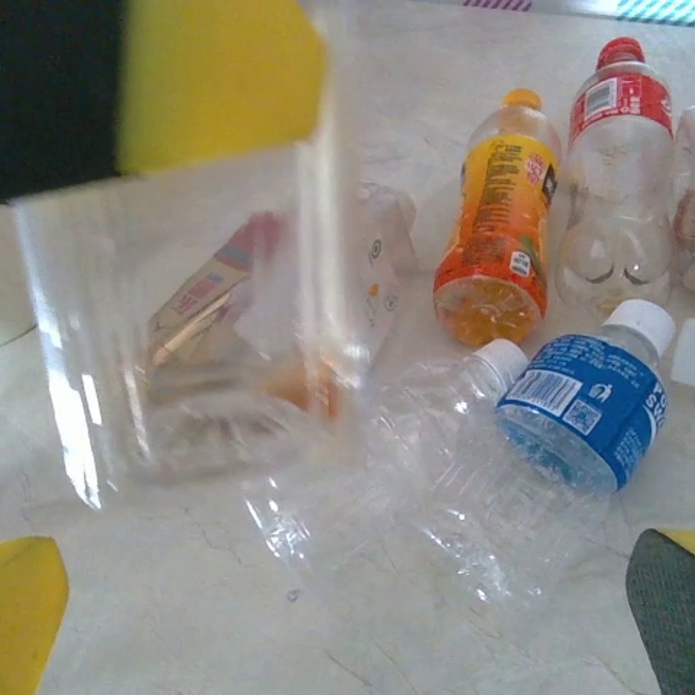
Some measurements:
Direction to move the gripper sideways, toward the red-label bottle at <613, 159>: right.
The side of the image the orange bottle at <497, 217> must move toward to reach the red-label bottle at <613, 159> is the right.
The sideways direction that takes the gripper toward the blue-label bottle at <576, 406> is right.
In this shot, the vertical image direction of the red-label bottle at <613, 159> with respect to the blue-label bottle at <576, 406> is up.
In image terms, the vertical direction the blue-label bottle at <576, 406> must move to reach the orange bottle at <497, 217> is up.
